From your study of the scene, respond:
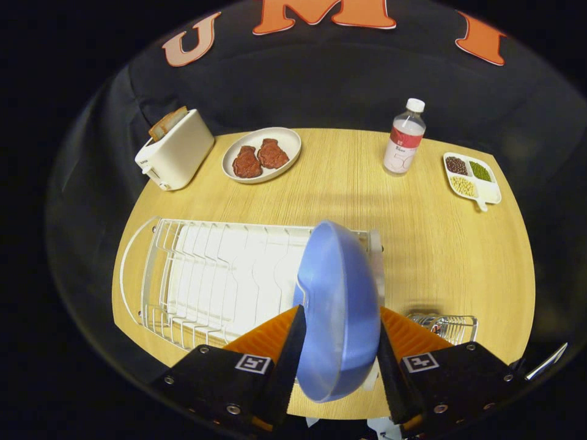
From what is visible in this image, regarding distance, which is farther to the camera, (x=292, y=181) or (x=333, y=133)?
(x=333, y=133)

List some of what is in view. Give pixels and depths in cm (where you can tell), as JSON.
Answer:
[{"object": "round wooden table", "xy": [428, 244], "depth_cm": 28.0}, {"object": "water bottle", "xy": [405, 137]}, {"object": "metal handle", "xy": [547, 362]}, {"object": "white toaster", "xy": [175, 153], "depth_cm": 38.1}, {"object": "blue plate", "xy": [340, 293]}, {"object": "white wire dish rack", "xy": [214, 275]}]

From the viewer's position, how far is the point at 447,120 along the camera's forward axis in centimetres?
34.6

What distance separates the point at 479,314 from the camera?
0.192m

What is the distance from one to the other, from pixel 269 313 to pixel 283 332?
0.672 feet

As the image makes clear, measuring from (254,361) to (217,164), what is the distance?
508mm

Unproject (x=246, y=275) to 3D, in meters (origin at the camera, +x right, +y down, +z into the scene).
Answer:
(-0.083, 0.104, 0.319)

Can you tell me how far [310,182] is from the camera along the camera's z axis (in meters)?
0.392

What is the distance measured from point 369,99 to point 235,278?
1.775 ft

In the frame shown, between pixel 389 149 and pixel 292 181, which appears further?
pixel 292 181

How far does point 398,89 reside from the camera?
33.0 centimetres

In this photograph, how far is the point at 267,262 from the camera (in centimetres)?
32.1

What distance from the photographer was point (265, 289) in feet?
0.989

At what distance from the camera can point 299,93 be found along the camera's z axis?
0.431 metres

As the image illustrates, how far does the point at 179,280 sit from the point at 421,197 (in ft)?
1.682

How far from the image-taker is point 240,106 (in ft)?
1.682

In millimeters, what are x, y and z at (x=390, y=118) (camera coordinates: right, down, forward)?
(236, -313, 419)

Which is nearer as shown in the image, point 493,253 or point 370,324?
point 370,324
